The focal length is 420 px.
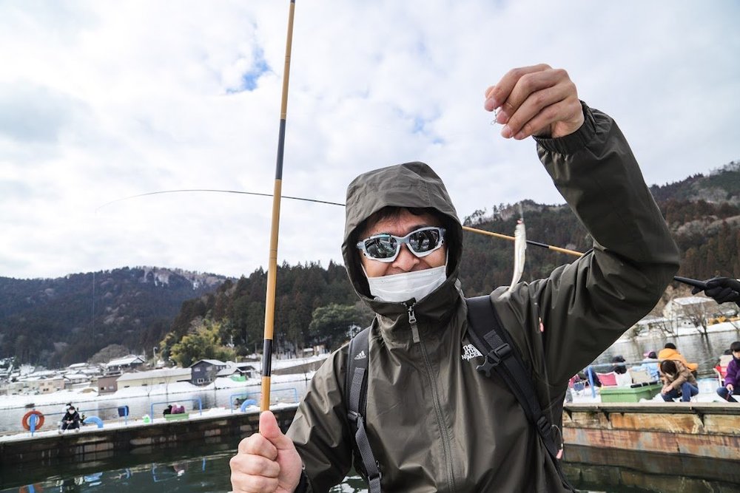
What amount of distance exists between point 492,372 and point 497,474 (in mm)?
424

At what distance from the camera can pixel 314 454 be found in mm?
2178

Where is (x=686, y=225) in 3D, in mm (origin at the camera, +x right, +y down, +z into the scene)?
(55622, -3643, 74438)

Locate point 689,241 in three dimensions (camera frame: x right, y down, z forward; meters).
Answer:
(52.80, -0.86, 70.00)

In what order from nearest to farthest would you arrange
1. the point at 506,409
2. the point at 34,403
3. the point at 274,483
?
1. the point at 274,483
2. the point at 506,409
3. the point at 34,403

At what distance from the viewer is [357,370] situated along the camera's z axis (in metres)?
2.26

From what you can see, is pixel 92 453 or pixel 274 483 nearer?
pixel 274 483

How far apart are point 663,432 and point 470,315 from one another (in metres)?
11.3

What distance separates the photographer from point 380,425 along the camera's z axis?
6.69 ft

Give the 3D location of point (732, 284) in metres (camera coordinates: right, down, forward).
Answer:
(3.31, 0.34, 3.86)

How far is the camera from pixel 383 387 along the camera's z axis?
6.92 ft

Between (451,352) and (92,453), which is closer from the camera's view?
(451,352)

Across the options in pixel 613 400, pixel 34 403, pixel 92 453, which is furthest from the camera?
pixel 34 403

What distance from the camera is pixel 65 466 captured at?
16016mm

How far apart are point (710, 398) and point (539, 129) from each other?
41.2 feet

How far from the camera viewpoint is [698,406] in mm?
9484

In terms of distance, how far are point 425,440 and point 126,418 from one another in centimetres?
2263

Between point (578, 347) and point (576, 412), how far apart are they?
12.3 m

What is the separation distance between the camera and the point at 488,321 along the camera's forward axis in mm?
2131

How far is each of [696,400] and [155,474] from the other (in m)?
16.1

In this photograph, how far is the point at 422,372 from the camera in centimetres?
212

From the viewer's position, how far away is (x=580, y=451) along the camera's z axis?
39.1ft
